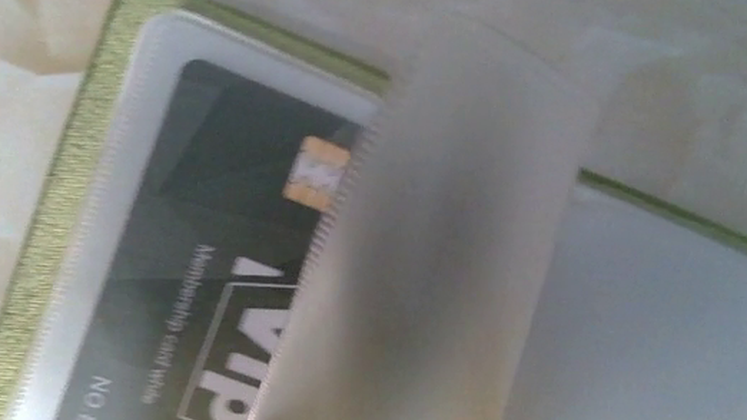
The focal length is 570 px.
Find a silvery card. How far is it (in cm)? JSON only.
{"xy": [405, 304], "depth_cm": 9.3}
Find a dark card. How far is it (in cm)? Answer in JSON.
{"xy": [178, 317], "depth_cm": 9.5}
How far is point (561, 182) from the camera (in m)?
0.10
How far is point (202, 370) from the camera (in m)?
0.10
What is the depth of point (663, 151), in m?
0.11
